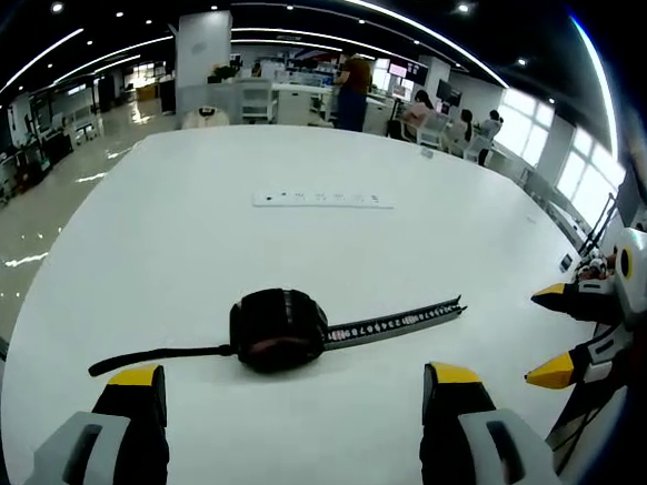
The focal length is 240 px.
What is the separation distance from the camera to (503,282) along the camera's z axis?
0.390 m

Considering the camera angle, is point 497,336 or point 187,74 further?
point 187,74

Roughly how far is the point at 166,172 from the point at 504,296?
0.799m

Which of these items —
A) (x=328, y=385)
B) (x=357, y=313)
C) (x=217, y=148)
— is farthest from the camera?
(x=217, y=148)

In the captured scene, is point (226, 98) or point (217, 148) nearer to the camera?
point (217, 148)

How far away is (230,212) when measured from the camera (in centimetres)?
38.6

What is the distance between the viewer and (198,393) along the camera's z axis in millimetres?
172

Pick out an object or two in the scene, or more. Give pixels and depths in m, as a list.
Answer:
- tape measure [280,329]: 0.168 m

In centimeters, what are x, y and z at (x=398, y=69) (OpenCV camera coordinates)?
(114.2, -250.3, 261.3)

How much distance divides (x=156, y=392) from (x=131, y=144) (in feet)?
13.351

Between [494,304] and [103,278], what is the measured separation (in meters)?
0.644

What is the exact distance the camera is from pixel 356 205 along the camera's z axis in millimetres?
468

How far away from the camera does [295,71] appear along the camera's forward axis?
4418 mm

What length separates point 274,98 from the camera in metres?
2.507

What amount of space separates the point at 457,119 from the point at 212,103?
3598 mm

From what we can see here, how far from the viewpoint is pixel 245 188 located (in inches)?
17.85

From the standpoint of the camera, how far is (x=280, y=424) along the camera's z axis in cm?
17.0

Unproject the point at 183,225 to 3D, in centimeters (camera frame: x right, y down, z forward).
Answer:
(-22.9, -3.0, 34.1)
